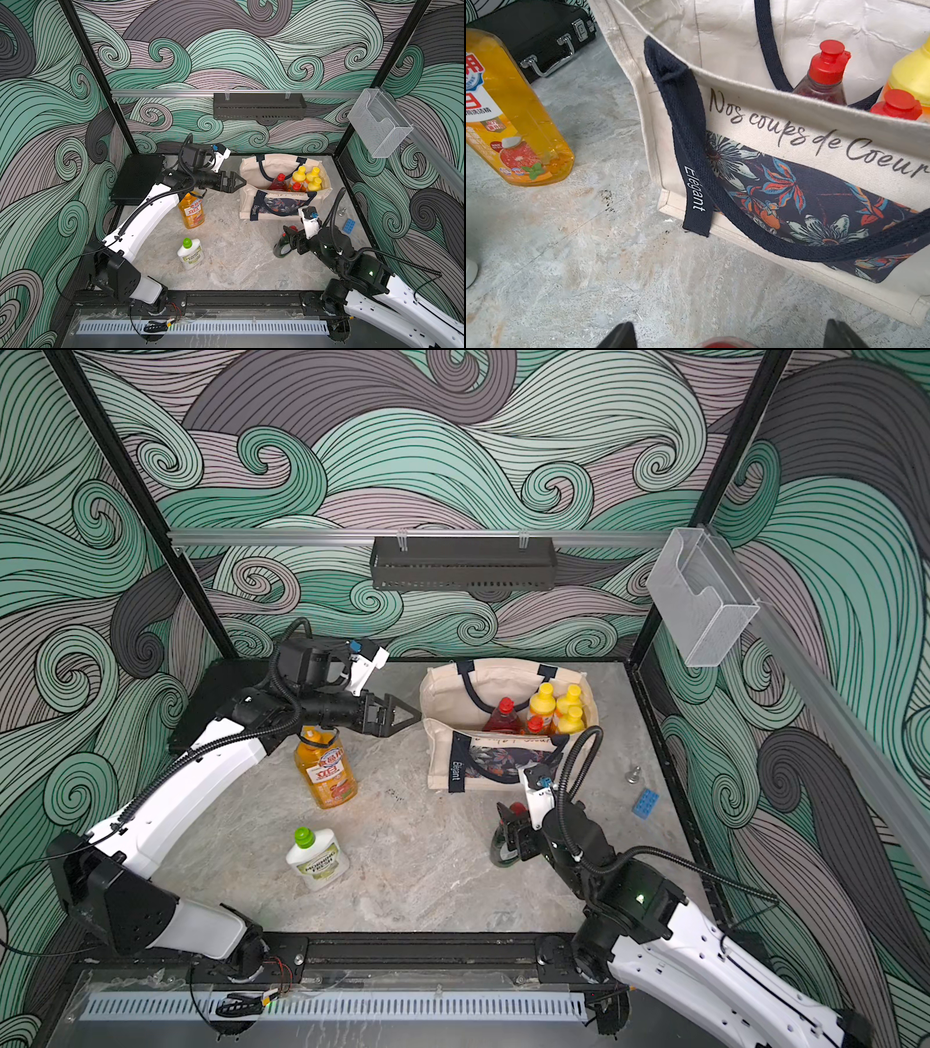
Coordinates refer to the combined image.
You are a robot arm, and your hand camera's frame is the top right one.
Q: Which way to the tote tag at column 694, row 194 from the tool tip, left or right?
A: left
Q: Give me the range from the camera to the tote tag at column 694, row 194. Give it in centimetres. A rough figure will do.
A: approximately 31 centimeters
